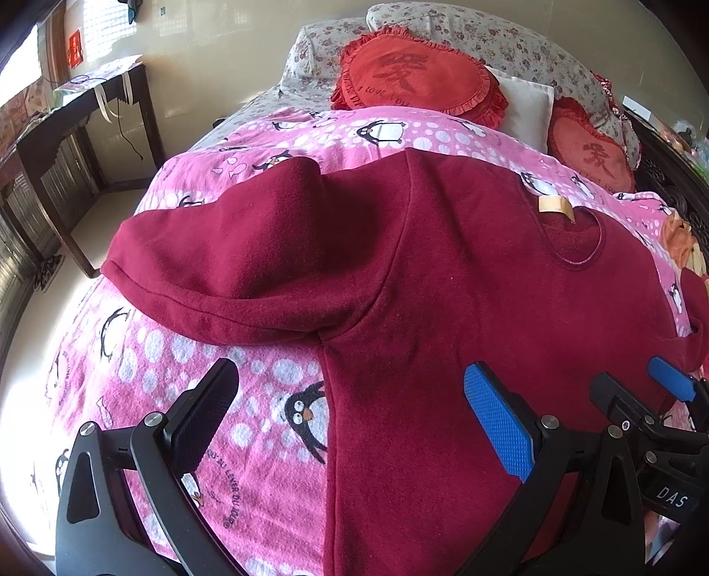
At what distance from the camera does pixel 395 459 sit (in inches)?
5.19

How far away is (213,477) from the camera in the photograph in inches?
4.88

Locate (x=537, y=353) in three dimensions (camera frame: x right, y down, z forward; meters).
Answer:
(0.147, 0.051, 0.174)

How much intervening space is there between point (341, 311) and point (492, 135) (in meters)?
0.31

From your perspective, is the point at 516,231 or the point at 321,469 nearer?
the point at 321,469

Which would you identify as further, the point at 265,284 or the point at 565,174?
the point at 565,174

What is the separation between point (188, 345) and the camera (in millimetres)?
161

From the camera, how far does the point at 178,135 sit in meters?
1.14

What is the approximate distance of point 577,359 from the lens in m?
0.17

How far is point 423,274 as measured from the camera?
0.19 m

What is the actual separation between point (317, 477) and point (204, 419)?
97 mm

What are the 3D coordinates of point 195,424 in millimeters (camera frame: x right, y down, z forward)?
(-50, 43, 69)

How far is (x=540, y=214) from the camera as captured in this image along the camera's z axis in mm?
208

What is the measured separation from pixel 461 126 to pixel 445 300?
0.23m

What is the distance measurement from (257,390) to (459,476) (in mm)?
135

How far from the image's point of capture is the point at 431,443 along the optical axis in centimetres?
13.4

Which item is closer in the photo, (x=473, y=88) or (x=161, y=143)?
(x=473, y=88)

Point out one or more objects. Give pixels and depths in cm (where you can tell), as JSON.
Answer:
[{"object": "dark wooden table", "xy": [81, 134]}, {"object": "pink penguin-print quilt", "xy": [275, 426], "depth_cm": 15.0}]
